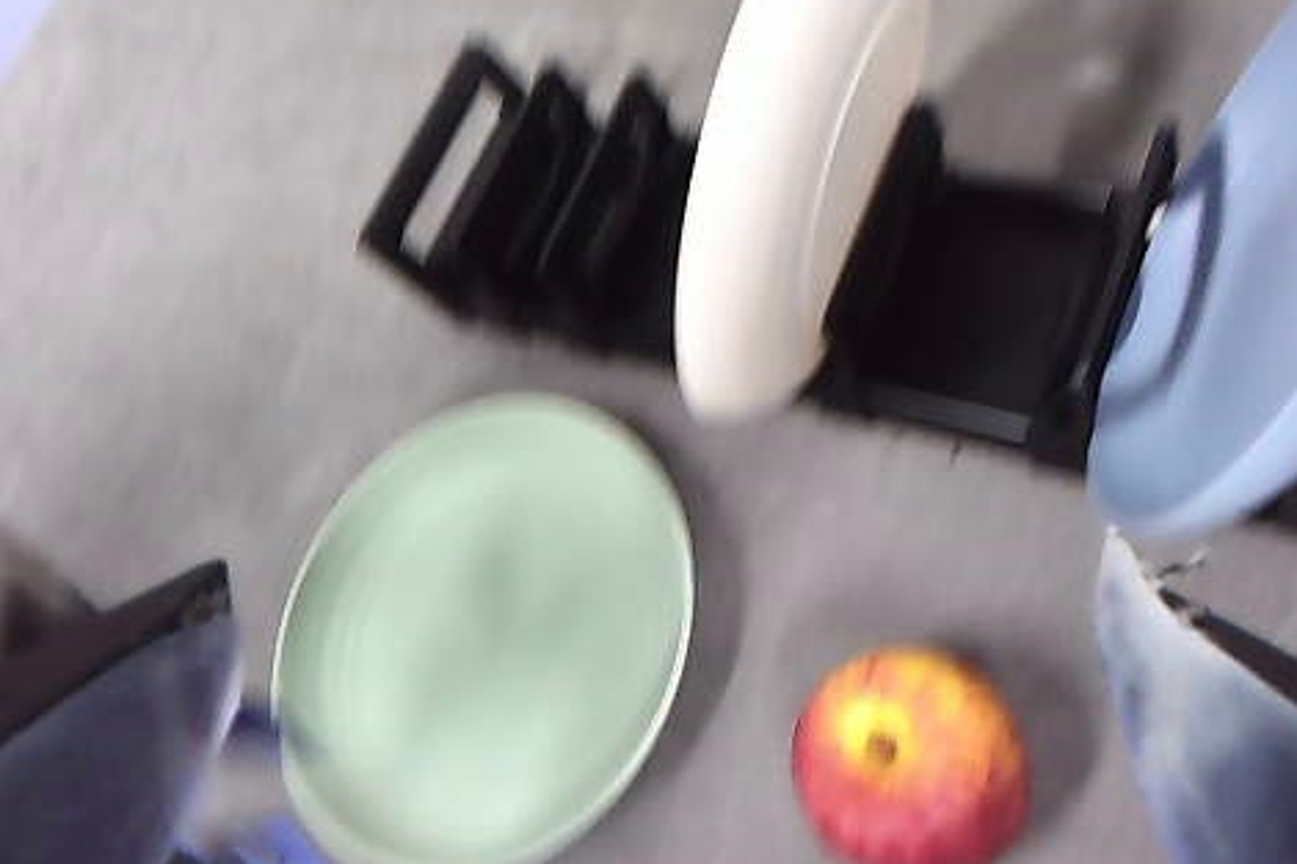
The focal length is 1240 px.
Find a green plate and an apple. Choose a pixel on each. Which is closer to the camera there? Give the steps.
Green plate: pixel (484, 630), depth: about 53.7 cm
Apple: pixel (909, 741), depth: about 38.5 cm
Comparison: 38.5 < 53.7
Closer to the camera: apple
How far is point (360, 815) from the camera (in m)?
0.506
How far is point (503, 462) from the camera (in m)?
0.560
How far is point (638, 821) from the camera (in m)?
0.475
